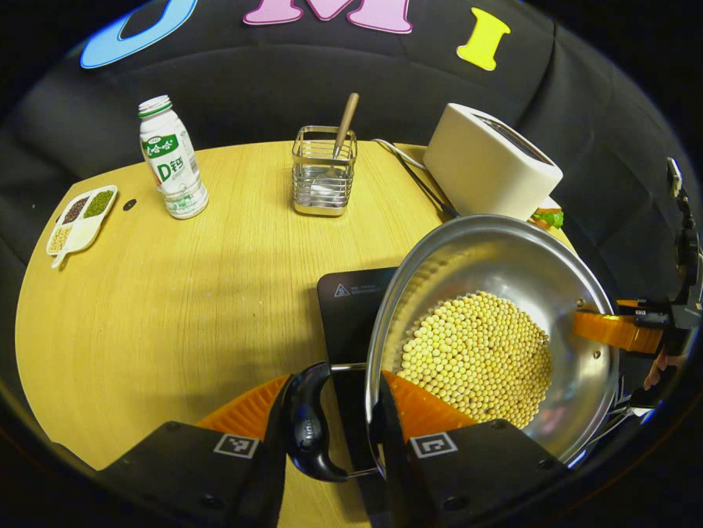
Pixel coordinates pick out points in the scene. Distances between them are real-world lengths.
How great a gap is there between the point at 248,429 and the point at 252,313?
0.586 feet

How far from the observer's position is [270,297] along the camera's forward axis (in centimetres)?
25.0

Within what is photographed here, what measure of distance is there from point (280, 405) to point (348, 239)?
0.811 ft

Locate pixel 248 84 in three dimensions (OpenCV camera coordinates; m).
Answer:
(-0.198, -0.416, 0.350)

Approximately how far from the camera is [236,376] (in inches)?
7.66

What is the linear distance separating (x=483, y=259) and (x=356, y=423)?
0.617 ft

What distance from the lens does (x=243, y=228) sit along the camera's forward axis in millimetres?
301

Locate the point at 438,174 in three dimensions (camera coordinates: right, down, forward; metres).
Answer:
(0.159, -0.180, 0.403)

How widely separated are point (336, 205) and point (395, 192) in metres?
0.129

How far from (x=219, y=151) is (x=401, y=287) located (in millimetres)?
478

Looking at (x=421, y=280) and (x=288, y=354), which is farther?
(x=288, y=354)

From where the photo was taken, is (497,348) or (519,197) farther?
(519,197)

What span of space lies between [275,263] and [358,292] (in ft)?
0.390

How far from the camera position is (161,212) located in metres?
0.294

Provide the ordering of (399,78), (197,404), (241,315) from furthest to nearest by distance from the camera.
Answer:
(399,78)
(241,315)
(197,404)

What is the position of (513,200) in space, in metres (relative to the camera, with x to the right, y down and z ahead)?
(0.217, -0.095, 0.273)

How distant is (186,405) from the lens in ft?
0.531

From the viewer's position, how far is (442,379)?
0.557ft

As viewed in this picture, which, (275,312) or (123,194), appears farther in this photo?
(123,194)

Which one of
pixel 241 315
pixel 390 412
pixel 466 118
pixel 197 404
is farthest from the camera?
pixel 466 118

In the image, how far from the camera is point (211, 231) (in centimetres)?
29.0

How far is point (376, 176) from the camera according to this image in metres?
0.413

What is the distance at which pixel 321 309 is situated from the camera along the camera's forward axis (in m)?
0.195
